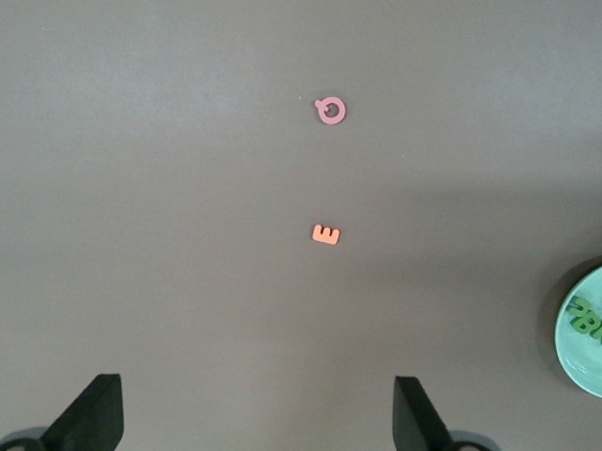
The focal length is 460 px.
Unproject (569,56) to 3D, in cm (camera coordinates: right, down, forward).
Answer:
(31.7, -20.0, 55.2)

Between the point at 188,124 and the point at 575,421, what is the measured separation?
665mm

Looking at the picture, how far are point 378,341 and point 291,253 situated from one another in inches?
6.71

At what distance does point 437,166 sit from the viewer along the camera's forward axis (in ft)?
1.907

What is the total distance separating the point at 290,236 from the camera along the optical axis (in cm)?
60.4

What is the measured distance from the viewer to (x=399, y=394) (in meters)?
0.142

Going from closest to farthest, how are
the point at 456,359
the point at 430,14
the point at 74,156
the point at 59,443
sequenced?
1. the point at 59,443
2. the point at 430,14
3. the point at 74,156
4. the point at 456,359

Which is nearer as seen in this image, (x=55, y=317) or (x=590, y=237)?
(x=590, y=237)

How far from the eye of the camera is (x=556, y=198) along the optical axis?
1.922 ft

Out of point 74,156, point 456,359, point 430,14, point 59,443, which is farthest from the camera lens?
point 456,359

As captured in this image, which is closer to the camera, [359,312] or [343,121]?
[343,121]

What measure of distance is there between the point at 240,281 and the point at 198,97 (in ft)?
0.801

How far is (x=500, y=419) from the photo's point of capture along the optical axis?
649 mm

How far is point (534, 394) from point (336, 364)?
0.277 metres

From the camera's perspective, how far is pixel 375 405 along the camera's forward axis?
0.649m

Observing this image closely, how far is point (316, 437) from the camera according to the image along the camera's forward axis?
662 millimetres

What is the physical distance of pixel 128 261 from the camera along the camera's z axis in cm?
61.6

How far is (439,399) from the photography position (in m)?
0.645

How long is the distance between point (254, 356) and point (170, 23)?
44.8 cm

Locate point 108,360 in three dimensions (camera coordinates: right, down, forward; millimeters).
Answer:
(-275, 193, 646)

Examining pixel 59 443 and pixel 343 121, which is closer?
pixel 59 443

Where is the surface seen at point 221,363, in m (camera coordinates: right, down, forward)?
(-0.112, 0.195, 0.642)

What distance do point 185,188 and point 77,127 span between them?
0.520 ft
